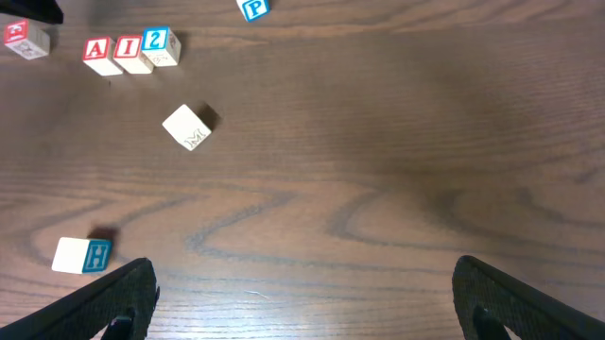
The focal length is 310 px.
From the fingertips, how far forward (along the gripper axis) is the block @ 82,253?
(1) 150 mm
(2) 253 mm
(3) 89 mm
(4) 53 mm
1
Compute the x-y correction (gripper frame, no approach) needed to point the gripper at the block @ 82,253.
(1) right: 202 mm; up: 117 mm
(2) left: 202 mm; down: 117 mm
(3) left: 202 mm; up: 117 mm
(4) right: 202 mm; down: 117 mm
2
